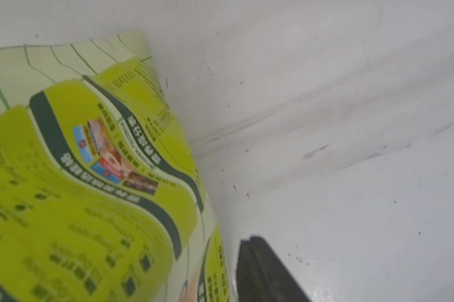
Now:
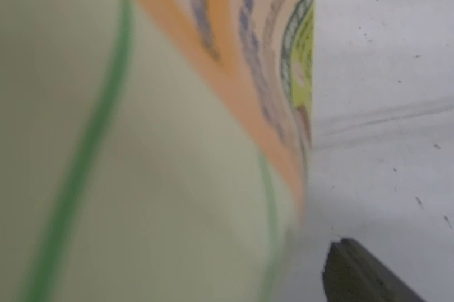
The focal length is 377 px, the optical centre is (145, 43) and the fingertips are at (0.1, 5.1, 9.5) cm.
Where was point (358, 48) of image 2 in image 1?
[204, 82]
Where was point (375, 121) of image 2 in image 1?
[213, 139]
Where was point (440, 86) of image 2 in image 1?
[253, 106]
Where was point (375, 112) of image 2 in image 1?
[214, 132]
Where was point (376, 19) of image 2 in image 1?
[216, 53]
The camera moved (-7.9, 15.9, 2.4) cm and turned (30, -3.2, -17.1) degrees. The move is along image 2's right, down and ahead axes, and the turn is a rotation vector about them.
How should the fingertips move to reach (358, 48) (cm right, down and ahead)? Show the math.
In image 1: (204, 82)
Lens distortion: small
Corrected for the turn = (204, 82) rotated by (-30, 3.2, 17.1) degrees = (190, 340)
Disparity in y = 340 − 48 = 292 px
Pixels from centre = 340 − 43 = 297 px
Depth = (focal length × move down − pixels from centre × move ahead) ÷ disparity = (377 × 15.9 − 297 × 2.4) ÷ 292 = (5994.3 − 712.8) ÷ 292 = 5281.5 ÷ 292 = 18.1 cm
Right of the camera = (x − centre x) × depth ÷ focal length = (358 − 145) × 18.1 ÷ 377 = 10.2 cm
Down from the camera = (y − centre y) × depth ÷ focal length = (48 − 43) × 18.1 ÷ 377 = 0.2 cm
From the fingertips = (right, down, depth) − fingertips = (10.2, 0.2, 18.1) − (0.1, 5.1, 9.5) = (10.1, -4.9, 8.6) cm
Between the fingers? no
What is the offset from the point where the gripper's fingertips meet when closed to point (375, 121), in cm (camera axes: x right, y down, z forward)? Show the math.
In image 1: (213, 139)
Lens distortion: small
Corrected for the turn = (213, 139) rotated by (-30, 3.2, 17.1) degrees = (184, 440)
Disparity in y = 440 − 121 = 319 px
Pixels from centre = 440 − 43 = 397 px
Depth = (focal length × move down − pixels from centre × move ahead) ÷ disparity = (377 × 15.9 − 397 × 2.4) ÷ 319 = (5994.3 − 952.8) ÷ 319 = 5041.5 ÷ 319 = 15.8 cm
Right of the camera ≈ 9.6 cm
Down from the camera ≈ 3.1 cm
From the fingertips = (right, down, depth) − fingertips = (9.6, 3.1, 15.8) − (0.1, 5.1, 9.5) = (9.5, -2.0, 6.3) cm
Between the fingers? no
